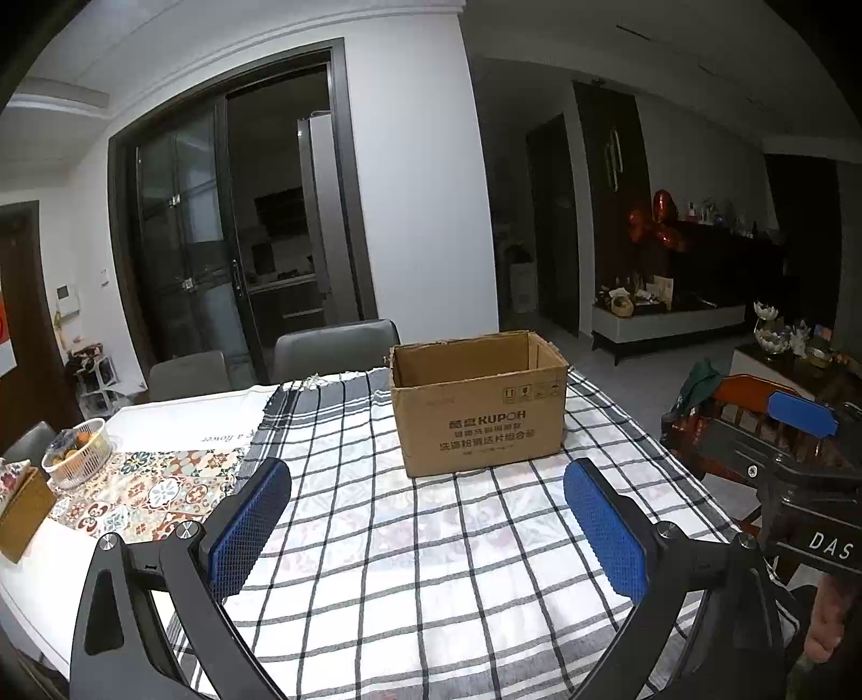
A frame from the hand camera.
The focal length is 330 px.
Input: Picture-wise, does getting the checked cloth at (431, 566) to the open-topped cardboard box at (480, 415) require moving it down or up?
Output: up
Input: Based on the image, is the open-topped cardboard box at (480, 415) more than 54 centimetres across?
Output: No
